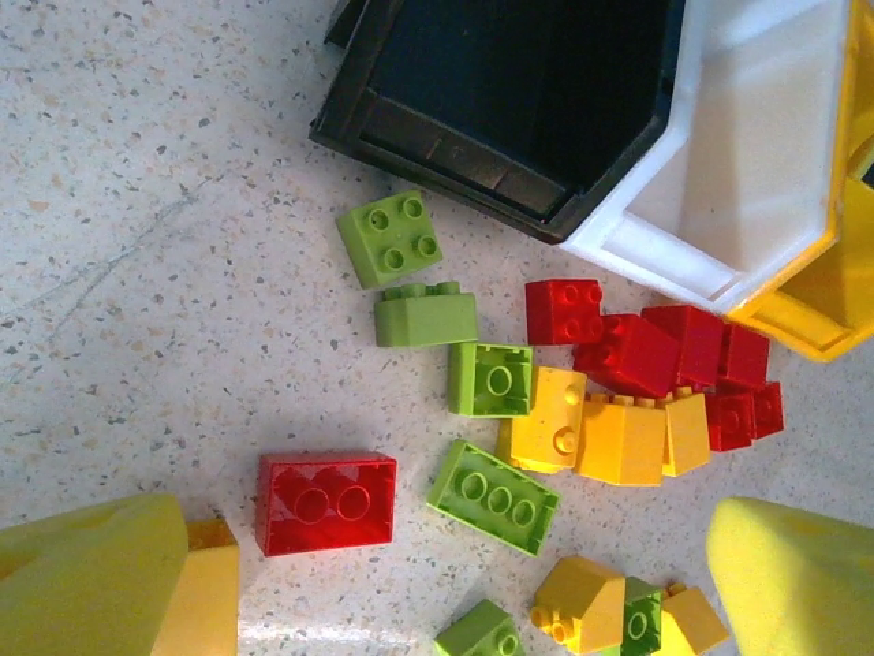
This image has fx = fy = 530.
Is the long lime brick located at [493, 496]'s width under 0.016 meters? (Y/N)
N.

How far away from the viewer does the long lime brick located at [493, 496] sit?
Approx. 0.245 meters.

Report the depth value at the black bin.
Approx. 0.263 meters.

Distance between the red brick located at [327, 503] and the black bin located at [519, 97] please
Approx. 0.208 meters.

